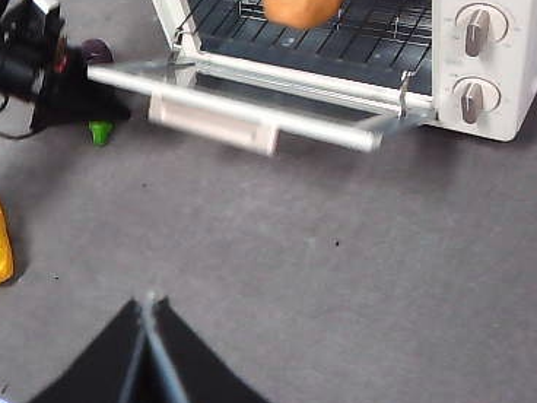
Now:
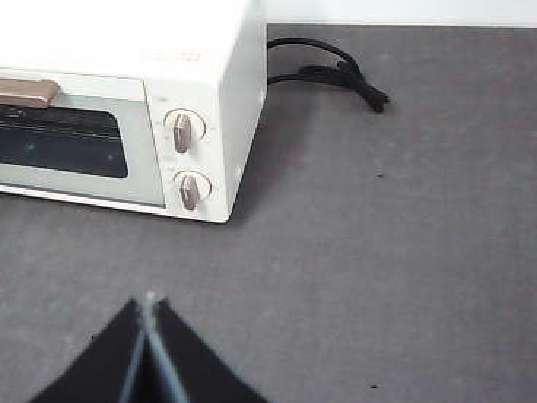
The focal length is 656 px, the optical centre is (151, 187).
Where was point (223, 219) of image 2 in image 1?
[508, 137]
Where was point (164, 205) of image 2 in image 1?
[436, 114]
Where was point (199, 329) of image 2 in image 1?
[459, 253]
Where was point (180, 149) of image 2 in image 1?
[470, 51]
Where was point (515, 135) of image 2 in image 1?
out of view
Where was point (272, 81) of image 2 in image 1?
out of view
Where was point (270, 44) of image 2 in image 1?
out of view
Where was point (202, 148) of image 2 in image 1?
[498, 51]
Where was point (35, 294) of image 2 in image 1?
[281, 192]
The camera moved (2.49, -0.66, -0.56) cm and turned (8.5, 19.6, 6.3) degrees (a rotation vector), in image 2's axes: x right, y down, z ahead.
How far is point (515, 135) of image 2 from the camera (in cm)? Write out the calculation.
Same point in image 1: out of view, so can't triangulate
Depth by eye ≈ 72.7 cm
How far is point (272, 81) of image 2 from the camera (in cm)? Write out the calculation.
Same point in image 1: out of view, so can't triangulate
Depth by eye ≈ 83.8 cm
